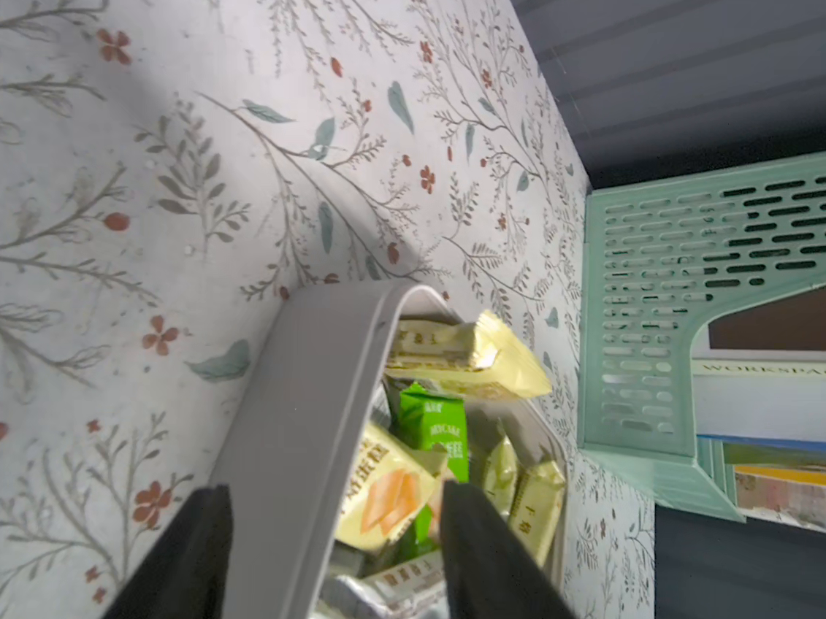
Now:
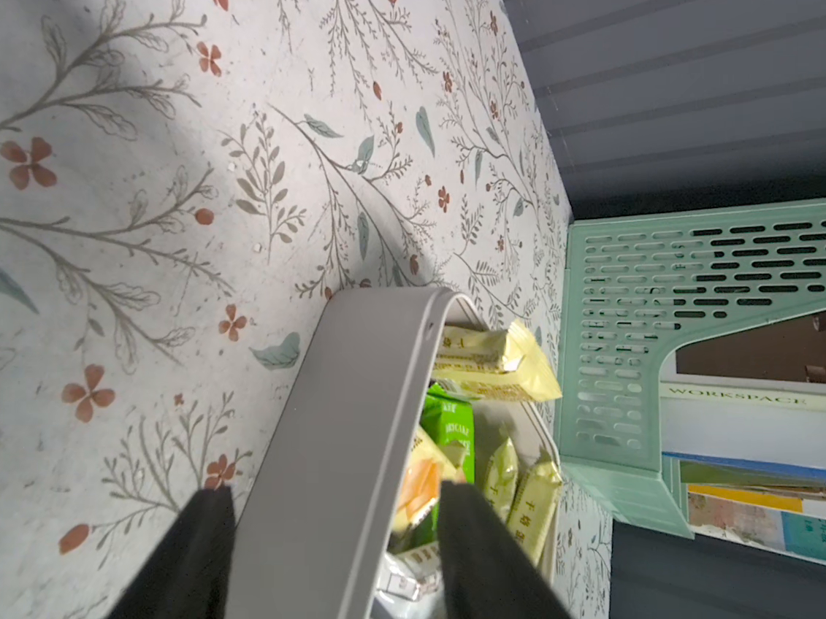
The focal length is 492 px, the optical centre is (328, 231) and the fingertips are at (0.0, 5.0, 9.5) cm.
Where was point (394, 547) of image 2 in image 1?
[368, 567]
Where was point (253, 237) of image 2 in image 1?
[182, 239]
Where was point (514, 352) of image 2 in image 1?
[487, 347]
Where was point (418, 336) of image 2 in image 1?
[368, 337]
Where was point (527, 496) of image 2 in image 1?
[527, 499]
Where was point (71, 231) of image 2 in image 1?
out of view
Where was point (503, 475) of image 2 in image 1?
[501, 477]
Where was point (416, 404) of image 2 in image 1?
[362, 414]
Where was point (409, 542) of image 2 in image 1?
[389, 561]
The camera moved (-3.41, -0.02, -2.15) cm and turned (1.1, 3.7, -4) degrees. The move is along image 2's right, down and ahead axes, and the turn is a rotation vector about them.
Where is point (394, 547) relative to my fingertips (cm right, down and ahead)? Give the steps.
In image 1: (368, 567)
Lens distortion: small
Corrected for the turn = (368, 567) rotated by (-1.1, -3.7, 4) degrees = (312, 581)
Shift in x = 312 - 394 = -82 px
Pixels from centre = 312 - 328 = -16 px
Depth = (focal length · move right - pixels from centre · move ahead) / shift = (492 · (-3.41) - (-16) · (-2.15)) / (-82) = (-1677.72 - 34.4) / (-82) = -1712.12 / (-82) = 20.9 cm
Right of the camera ≈ 2.8 cm
Down from the camera ≈ 12.6 cm
Offset = (right, down, depth) - fingertips = (2.8, 12.6, 20.9) - (0.0, 5.0, 9.5) = (2.8, 7.6, 11.4) cm
Between the fingers? no
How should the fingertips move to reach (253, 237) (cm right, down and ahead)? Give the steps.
In image 1: (182, 239)
Lens distortion: small
Corrected for the turn = (182, 239) rotated by (-1.1, -3.7, 4) degrees = (146, 237)
Shift in x = 146 - 253 = -107 px
Pixels from centre = 146 - 328 = -182 px
Depth = (focal length · move right - pixels from centre · move ahead) / shift = (492 · (-3.41) - (-182) · (-2.15)) / (-107) = (-1677.72 - 391.3) / (-107) = -2069.02 / (-107) = 19.3 cm
Right of the camera = (x - centre x) · depth / focal length = (253 - 328) · 19.3 / 492 = -2.9 cm
Down from the camera = (y - centre y) · depth / focal length = (237 - 231) · 19.3 / 492 = 0.2 cm
Offset = (right, down, depth) - fingertips = (-2.9, 0.2, 19.3) - (0.0, 5.0, 9.5) = (-2.9, -4.8, 9.8) cm
Between the fingers? no
